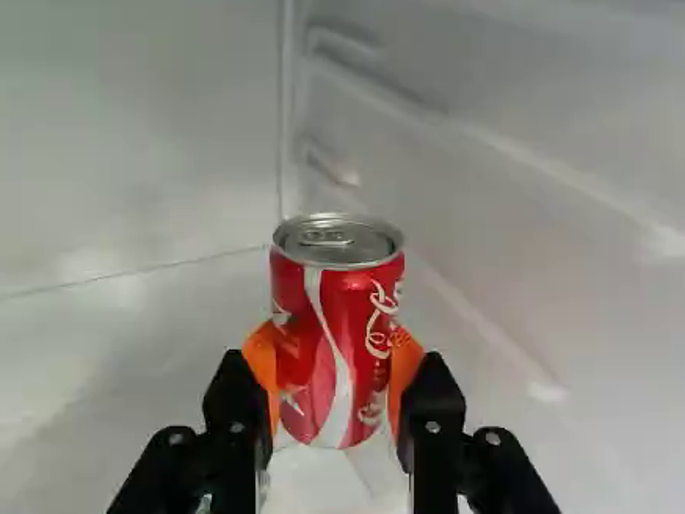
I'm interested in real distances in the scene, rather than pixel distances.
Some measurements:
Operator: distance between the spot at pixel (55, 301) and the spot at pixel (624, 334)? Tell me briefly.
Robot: ~14.6 inches
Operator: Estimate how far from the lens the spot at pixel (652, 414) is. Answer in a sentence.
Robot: Its depth is about 5.5 inches.
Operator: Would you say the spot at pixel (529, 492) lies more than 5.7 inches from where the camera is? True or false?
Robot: False.
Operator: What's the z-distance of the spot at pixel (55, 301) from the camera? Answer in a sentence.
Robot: It's 11.6 inches away.
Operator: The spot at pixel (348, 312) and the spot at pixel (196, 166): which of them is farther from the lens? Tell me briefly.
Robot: Farther: the spot at pixel (196, 166)
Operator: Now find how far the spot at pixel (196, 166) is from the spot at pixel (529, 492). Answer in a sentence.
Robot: It's about 11.5 inches.
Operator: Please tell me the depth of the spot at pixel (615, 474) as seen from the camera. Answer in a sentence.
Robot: It's 6.1 inches away.
